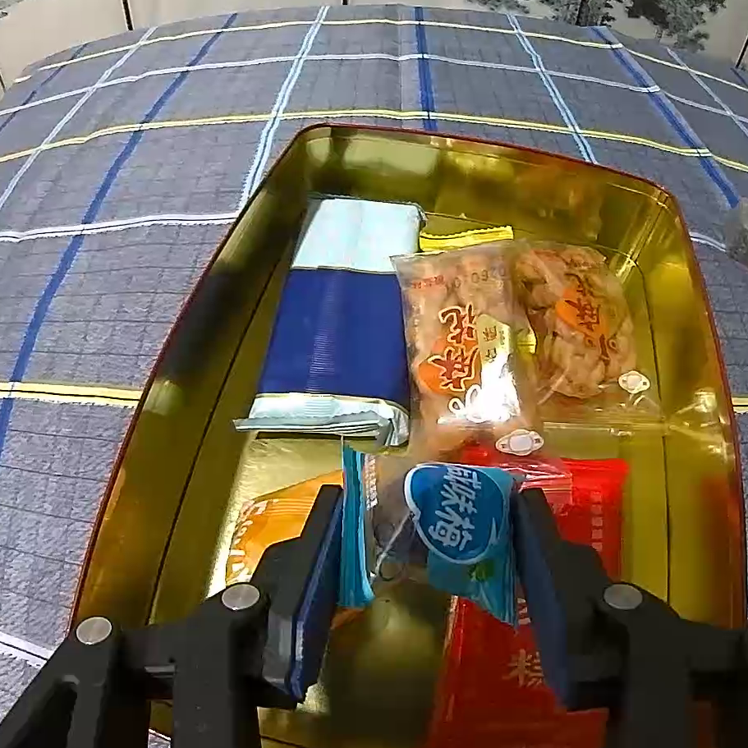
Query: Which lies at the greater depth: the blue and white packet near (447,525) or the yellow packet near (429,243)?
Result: The yellow packet.
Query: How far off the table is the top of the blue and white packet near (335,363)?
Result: 0.019 metres.
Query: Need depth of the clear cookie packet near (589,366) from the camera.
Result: 0.187 metres.
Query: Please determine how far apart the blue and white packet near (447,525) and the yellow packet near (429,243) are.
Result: 0.141 metres.
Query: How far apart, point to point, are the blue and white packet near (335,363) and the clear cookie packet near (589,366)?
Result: 0.095 metres.
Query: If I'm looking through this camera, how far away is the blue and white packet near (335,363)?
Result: 0.177 metres.
